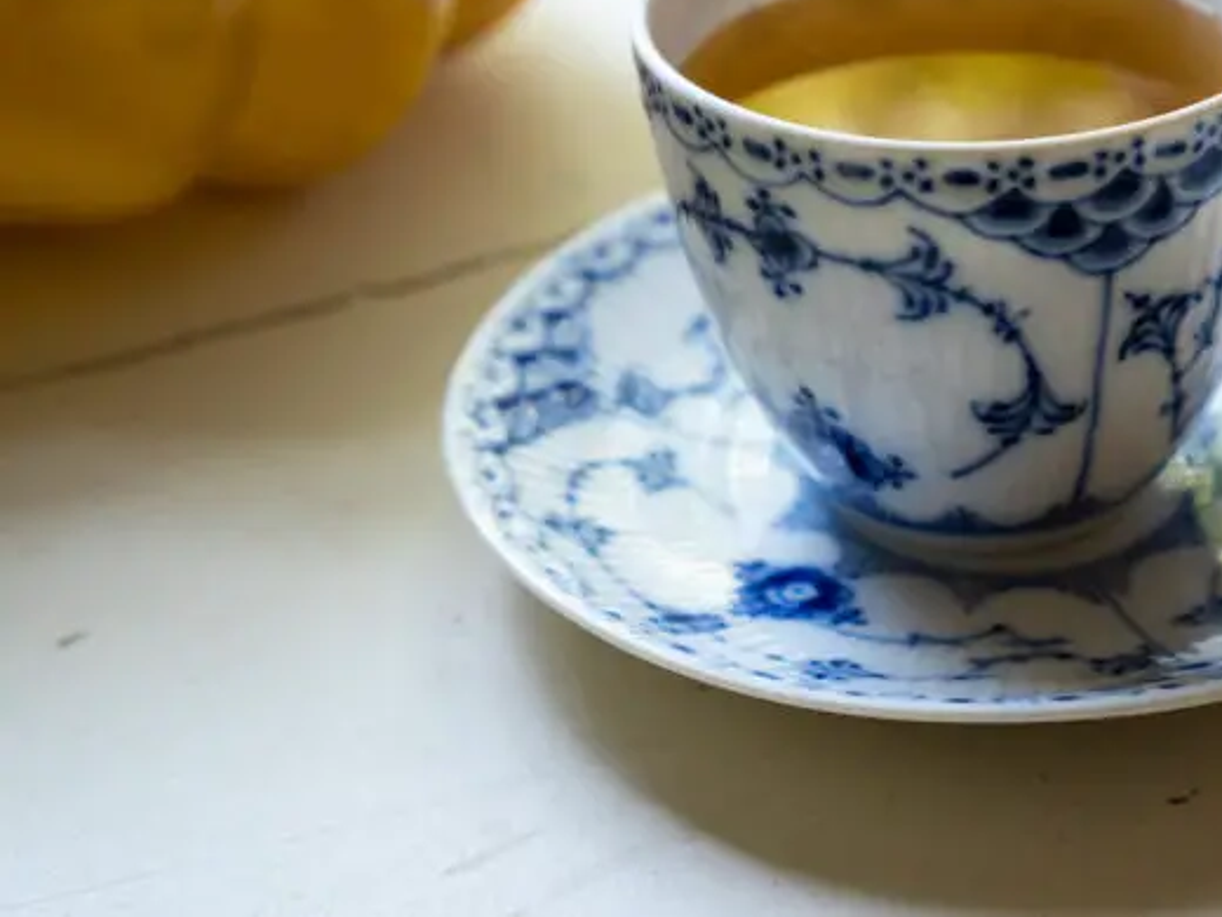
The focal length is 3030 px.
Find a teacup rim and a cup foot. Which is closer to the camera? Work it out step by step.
Teacup rim: pixel (995, 144), depth ~ 33.0 cm
Cup foot: pixel (1023, 544), depth ~ 36.9 cm
Comparison: 33.0 < 36.9
Closer to the camera: teacup rim
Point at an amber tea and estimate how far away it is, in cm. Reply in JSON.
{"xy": [971, 55], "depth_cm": 39.2}
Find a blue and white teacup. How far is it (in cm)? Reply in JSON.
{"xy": [1011, 245], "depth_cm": 33.7}
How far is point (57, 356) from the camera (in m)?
0.428
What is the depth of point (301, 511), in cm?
39.0
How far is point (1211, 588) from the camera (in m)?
0.361
